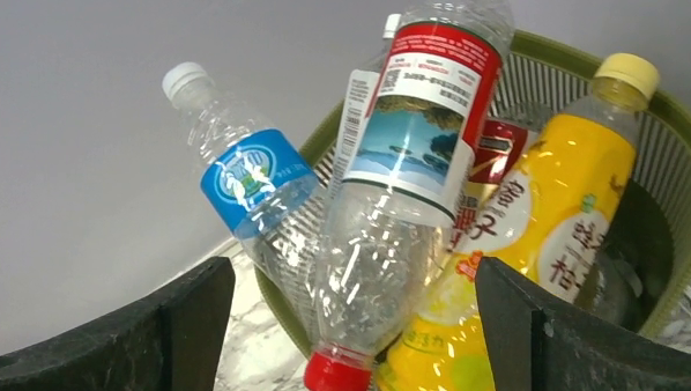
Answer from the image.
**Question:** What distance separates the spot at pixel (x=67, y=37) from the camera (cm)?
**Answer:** 47.2

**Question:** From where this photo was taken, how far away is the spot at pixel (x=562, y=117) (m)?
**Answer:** 0.255

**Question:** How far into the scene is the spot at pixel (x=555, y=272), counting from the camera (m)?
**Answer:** 0.228

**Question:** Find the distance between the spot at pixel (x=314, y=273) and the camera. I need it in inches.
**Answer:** 10.3

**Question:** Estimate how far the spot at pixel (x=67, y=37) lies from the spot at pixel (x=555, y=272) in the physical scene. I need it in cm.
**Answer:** 46.4

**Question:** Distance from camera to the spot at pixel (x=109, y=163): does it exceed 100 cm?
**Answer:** Nope

